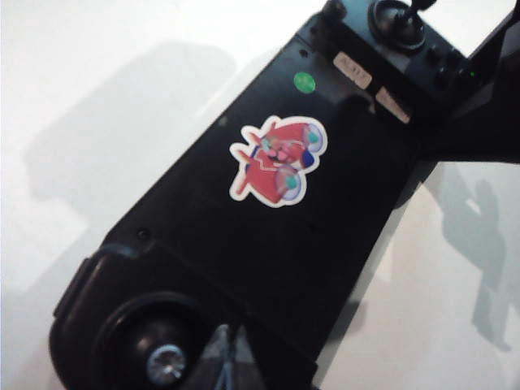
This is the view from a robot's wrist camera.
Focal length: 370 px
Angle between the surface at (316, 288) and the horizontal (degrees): 4°
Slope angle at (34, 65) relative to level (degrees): 0°
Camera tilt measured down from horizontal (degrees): 64°
